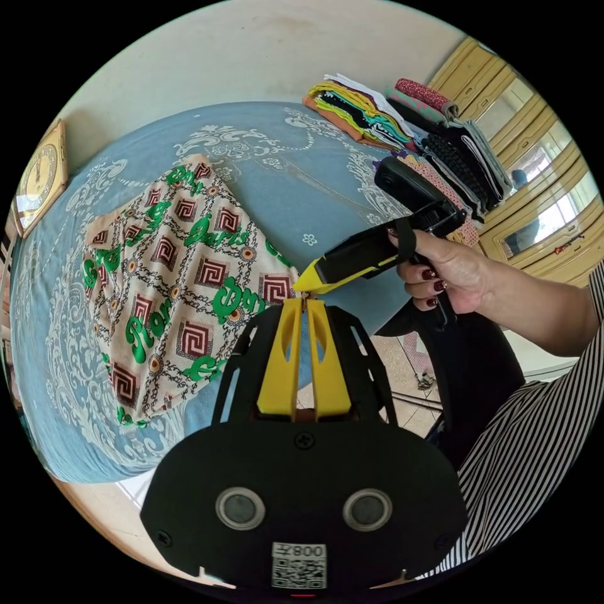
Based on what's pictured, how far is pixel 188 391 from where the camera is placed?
0.196 meters

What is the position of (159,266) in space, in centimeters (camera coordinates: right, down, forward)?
(-22.3, -6.3, 21.6)

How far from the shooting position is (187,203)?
0.886 feet

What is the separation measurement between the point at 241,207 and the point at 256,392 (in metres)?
0.339

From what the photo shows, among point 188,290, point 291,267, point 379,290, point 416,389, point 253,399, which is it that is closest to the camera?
point 253,399

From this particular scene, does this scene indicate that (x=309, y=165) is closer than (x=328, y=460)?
No

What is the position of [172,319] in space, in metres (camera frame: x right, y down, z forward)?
(-0.185, 0.017, 0.208)

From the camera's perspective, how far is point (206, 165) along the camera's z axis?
28.6 centimetres

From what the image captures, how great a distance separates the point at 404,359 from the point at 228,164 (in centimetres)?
133.7

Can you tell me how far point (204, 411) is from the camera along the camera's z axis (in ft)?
0.647

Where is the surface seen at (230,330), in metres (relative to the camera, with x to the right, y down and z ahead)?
(-0.104, 0.034, 0.239)

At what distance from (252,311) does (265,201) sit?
245mm

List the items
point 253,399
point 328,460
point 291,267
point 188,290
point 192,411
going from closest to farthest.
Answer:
point 328,460
point 253,399
point 192,411
point 188,290
point 291,267

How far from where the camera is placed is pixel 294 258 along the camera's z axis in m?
0.309

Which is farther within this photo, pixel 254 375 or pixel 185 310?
pixel 185 310

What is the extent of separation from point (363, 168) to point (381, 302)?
49.7 cm

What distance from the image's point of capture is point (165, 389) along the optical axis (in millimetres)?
182

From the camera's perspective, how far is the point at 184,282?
230 millimetres

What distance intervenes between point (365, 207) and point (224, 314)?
429 millimetres

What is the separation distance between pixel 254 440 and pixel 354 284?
12.86 inches

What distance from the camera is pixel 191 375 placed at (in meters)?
0.204

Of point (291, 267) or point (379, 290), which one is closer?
point (291, 267)

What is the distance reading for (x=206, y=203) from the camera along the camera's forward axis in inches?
10.91
